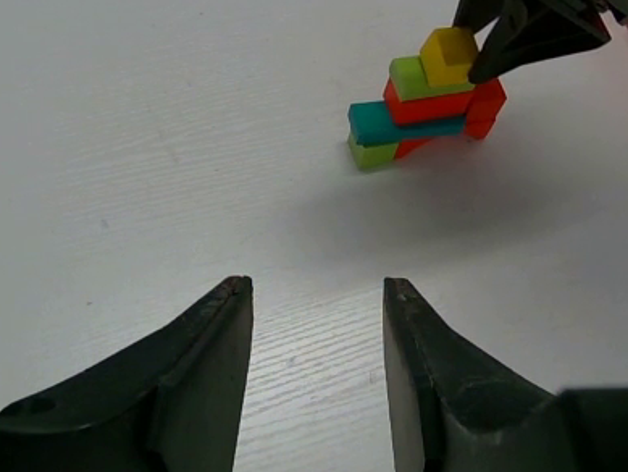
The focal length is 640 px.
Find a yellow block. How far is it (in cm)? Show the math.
Location: (449, 50)
Edges: (448, 28), (448, 86)
Apparent size = 86 − 28 = 58 px
True size ≈ 3.3 cm
Distance from the camera = focal length × true size / apparent size = 640 × 3.3 / 58 = 36.4 cm
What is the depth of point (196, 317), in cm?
11.4
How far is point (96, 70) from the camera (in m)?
0.447
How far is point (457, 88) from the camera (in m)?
0.391
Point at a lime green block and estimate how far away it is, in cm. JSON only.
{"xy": [406, 68], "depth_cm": 38.6}
